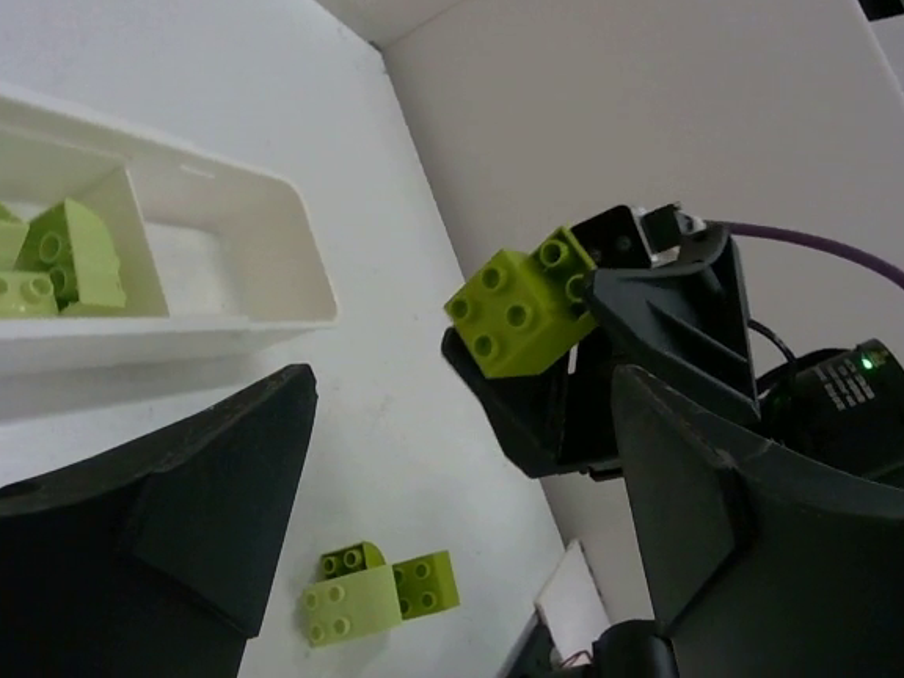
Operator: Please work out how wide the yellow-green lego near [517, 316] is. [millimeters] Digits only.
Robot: 52
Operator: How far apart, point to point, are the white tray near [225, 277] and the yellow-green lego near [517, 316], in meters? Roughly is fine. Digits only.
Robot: 0.25
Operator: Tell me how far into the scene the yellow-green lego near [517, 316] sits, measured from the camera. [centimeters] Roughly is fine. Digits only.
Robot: 20
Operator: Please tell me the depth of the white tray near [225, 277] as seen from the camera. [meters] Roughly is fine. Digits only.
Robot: 0.38
